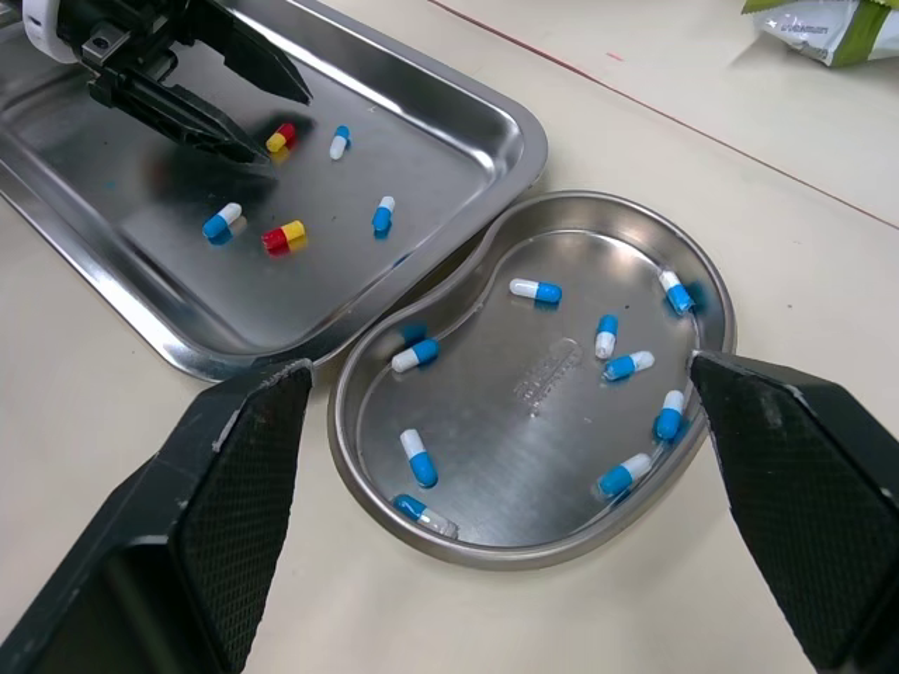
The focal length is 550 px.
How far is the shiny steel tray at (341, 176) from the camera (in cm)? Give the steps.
Actual size ≈ 23.7 cm
Opposite edges: (23, 214), (546, 152)
Size in the image = √((546 - 23)² + (214 - 152)²) = 527 px
Distance = focal length × actual size / size in the image = 550 × 23.7 / 527 = 24.7 cm
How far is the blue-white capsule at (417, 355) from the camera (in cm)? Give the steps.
Actual size ≈ 2.0 cm
Opposite edges: (392, 368), (437, 345)
Size in the image = √((437 - 392)² + (368 - 345)²) = 51 px
Distance = focal length × actual size / size in the image = 550 × 2.0 / 51 = 21.6 cm
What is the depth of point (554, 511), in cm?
18.8
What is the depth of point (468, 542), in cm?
17.0
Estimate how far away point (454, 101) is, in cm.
29.3
